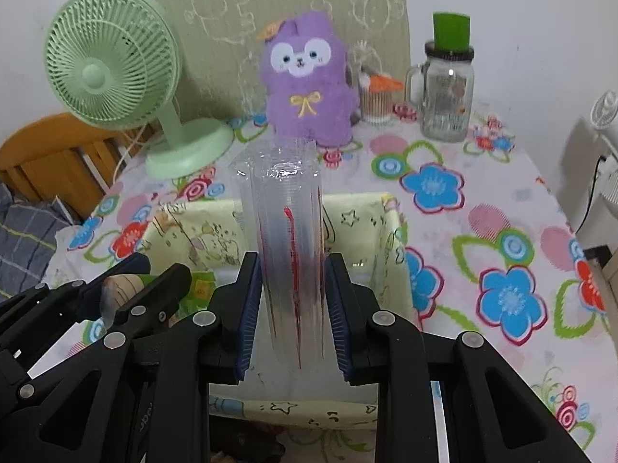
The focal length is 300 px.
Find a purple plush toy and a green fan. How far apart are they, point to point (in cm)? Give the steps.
Purple plush toy: at (311, 102), depth ≈ 40.6 cm
Green fan: at (111, 57), depth ≈ 28.5 cm
Offset across the image ≈ 24.9 cm
Depth offset = 40.6 - 28.5 = 12.1 cm
Total distance = √(offset across the image² + depth offset²) = √(24.9² + 12.1²) = 27.7 cm
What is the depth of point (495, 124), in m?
0.411
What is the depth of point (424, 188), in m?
0.338
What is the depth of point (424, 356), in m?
0.059
